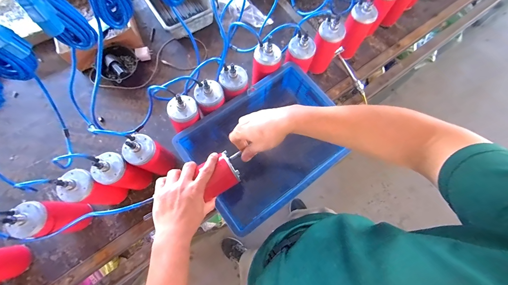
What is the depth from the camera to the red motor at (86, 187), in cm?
56.8
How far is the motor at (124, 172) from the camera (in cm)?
56.4
